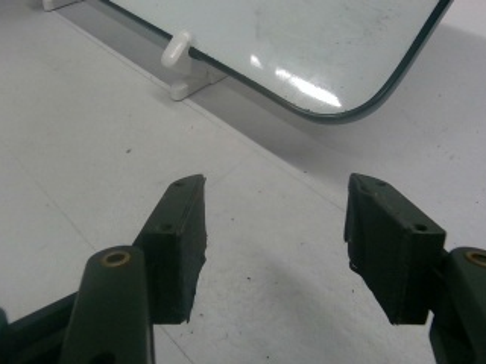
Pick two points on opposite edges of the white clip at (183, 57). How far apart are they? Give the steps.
Actual size ≈ 3.4 cm
Edge pixels: (173, 37), (199, 88)
Size in pixels = √((199 − 173)² + (88 − 37)²) = 57 px
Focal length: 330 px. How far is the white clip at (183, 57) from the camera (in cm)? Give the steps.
Depth = focal length × actual size ÷ size in pixels = 330 × 3.4 ÷ 57 = 19.7 cm
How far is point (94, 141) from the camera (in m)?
0.185
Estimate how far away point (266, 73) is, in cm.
16.6
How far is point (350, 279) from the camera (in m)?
0.139
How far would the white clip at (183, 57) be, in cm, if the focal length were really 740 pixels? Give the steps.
Depth = focal length × actual size ÷ size in pixels = 740 × 3.4 ÷ 57 = 44.1 cm
